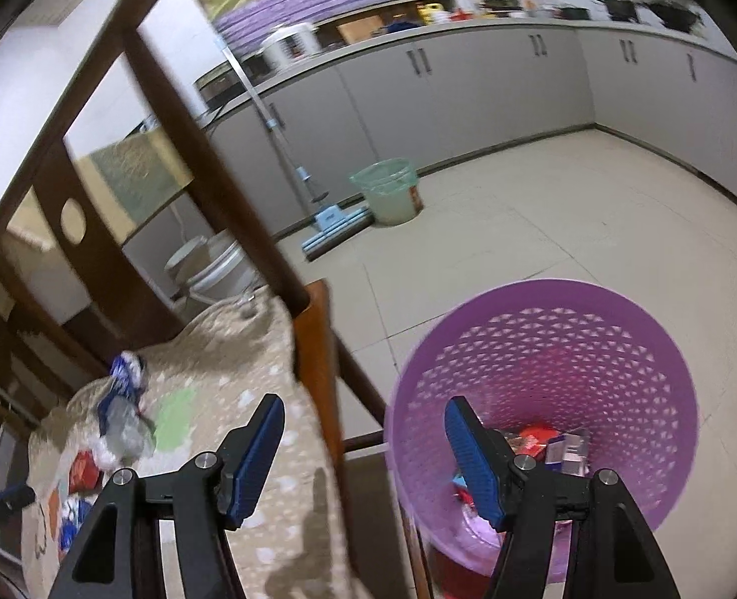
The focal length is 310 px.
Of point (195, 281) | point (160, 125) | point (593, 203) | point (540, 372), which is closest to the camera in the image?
point (160, 125)

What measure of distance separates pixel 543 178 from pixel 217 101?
1.533 m

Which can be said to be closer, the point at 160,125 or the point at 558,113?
the point at 160,125

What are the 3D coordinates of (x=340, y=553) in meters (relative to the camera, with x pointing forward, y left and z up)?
(0.109, 0.013, -0.121)

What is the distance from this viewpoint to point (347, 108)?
1205mm

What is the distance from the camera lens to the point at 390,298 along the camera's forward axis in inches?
35.97

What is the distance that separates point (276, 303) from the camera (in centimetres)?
26.5

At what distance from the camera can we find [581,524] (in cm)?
5.1

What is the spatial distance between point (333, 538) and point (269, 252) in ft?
0.724

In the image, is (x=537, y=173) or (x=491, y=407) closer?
(x=491, y=407)

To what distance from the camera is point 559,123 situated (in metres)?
1.362

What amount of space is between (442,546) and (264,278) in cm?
24.8

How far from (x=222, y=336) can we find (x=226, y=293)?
1.951ft

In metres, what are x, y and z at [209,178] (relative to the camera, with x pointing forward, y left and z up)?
(0.202, 0.122, 0.095)

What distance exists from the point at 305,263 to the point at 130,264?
1.027m

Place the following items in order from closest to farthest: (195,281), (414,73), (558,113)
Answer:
(195,281) → (414,73) → (558,113)

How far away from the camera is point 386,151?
137.3cm

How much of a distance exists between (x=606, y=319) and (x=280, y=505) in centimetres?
26.7

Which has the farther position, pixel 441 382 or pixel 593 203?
pixel 593 203

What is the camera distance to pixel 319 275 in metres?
1.153

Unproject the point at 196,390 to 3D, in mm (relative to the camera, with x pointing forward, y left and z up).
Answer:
(261, 172, -88)

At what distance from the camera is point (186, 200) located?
1288 mm

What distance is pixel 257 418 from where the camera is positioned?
0.316 ft
